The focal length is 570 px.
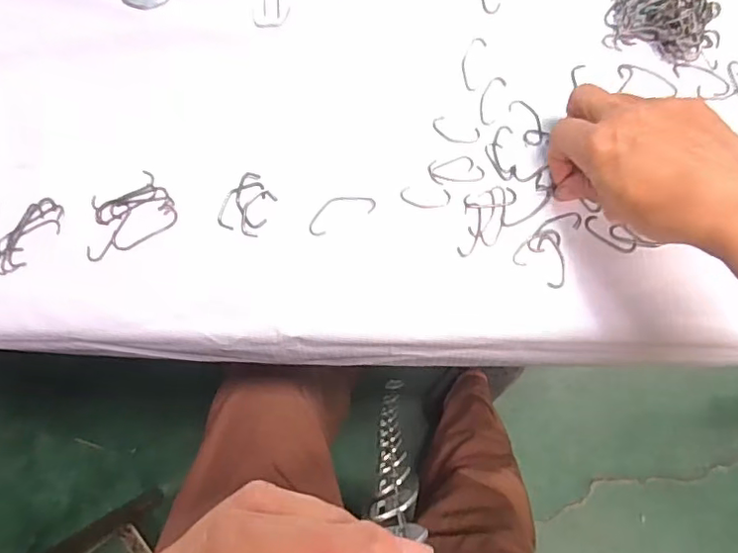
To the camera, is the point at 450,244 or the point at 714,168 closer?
the point at 714,168

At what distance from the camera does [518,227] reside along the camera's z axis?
366mm

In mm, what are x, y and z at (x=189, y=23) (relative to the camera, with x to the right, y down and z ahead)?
(-125, -176, 398)

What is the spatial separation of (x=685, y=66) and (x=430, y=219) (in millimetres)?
194

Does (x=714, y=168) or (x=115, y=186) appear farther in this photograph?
(x=115, y=186)

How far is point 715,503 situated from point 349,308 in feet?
3.431

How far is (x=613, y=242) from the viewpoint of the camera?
1.191 feet

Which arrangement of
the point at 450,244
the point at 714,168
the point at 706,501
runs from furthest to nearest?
the point at 706,501
the point at 450,244
the point at 714,168

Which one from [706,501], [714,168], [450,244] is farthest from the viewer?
[706,501]

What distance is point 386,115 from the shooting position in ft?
1.251

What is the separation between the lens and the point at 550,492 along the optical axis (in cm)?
106.7

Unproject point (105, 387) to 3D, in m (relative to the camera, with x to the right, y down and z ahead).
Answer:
(-0.530, 0.222, 1.146)

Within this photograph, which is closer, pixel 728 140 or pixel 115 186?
pixel 728 140

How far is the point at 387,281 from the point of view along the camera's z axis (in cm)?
36.5

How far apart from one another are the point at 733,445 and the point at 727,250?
3.350ft

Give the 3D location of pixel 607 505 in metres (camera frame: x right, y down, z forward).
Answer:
(0.445, 0.426, 1.071)

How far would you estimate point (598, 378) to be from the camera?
1103mm

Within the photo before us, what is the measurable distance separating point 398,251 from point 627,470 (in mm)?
950

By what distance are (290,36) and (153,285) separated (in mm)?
192

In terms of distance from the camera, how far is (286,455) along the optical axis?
0.494 meters

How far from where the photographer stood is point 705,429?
1.088 meters

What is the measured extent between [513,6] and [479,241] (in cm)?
16.4

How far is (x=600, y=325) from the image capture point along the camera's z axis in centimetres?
35.3
